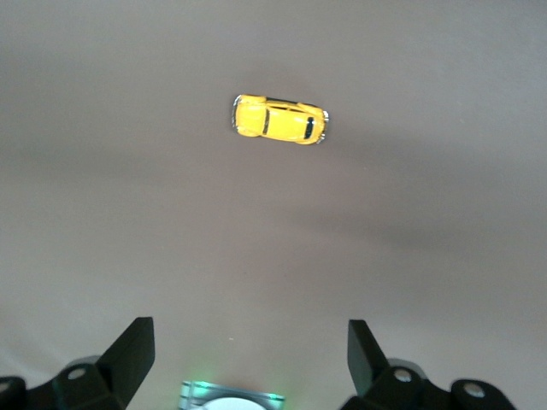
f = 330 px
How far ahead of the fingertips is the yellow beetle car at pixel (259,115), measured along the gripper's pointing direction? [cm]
Estimated 23.1 centimetres.
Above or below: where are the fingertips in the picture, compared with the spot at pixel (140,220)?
In the picture, the fingertips are below the spot at pixel (140,220).
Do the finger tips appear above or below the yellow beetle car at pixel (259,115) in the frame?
The finger tips appear below the yellow beetle car at pixel (259,115) in the frame.
